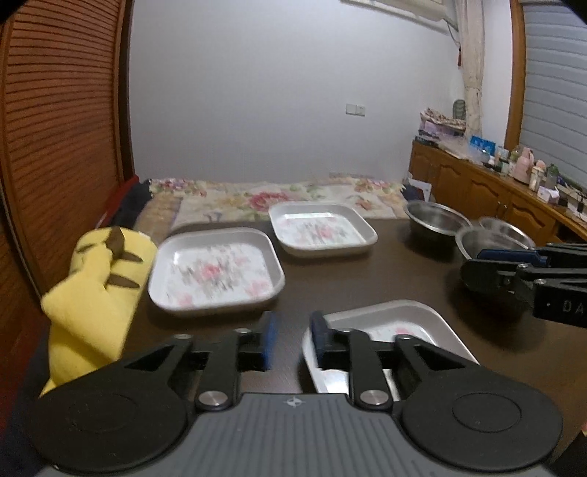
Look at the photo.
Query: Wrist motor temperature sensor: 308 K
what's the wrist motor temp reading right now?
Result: 308 K
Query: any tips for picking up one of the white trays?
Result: Grip it by the rim and keep it level.
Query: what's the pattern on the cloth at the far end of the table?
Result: It has a floral print in soft, muted colours.
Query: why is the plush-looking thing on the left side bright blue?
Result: It isn't blue, it's yellow.
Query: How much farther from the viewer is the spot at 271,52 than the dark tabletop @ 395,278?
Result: 1.30 metres
